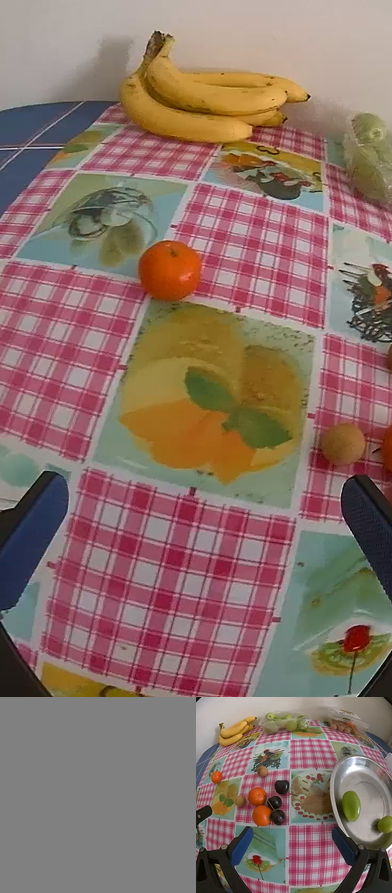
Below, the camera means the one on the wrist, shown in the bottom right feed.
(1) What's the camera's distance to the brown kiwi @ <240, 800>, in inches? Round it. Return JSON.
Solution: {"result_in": 7}
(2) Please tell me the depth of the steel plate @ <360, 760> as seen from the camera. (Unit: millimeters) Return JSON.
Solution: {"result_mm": 175}
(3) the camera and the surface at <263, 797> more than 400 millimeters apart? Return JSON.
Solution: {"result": false}
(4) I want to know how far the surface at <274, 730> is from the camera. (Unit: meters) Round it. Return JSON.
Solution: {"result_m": 0.26}
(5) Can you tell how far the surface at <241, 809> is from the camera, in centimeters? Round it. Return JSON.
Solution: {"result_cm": 18}
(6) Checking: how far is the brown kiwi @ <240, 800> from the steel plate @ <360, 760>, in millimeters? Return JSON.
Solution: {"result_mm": 292}
